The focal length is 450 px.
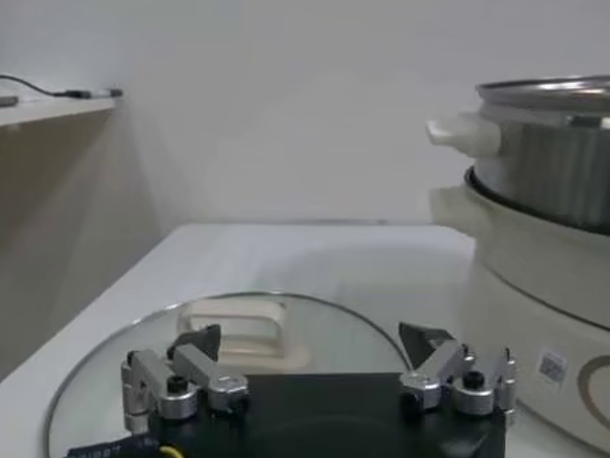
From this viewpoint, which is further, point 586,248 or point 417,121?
point 417,121

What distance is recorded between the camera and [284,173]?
0.70m

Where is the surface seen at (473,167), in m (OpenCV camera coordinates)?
(0.137, -0.050, 0.370)

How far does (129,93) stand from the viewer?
2.258 feet

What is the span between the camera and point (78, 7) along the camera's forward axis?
65.6cm

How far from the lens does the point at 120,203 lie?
749mm

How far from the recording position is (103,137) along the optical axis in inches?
28.18

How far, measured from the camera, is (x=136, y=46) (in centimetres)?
66.5

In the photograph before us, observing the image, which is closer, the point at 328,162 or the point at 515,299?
the point at 515,299

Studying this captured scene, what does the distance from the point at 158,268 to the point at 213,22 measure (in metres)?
0.36

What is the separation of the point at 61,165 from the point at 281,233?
397mm

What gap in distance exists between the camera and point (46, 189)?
755 mm

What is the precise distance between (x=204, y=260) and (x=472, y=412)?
48.5 cm

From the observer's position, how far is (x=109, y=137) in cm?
71.5

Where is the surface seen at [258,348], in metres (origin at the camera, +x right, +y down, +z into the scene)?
(-0.036, 0.091, 0.341)

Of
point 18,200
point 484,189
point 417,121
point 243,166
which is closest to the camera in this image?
point 484,189

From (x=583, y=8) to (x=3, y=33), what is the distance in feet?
2.77

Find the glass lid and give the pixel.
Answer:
(245, 347)
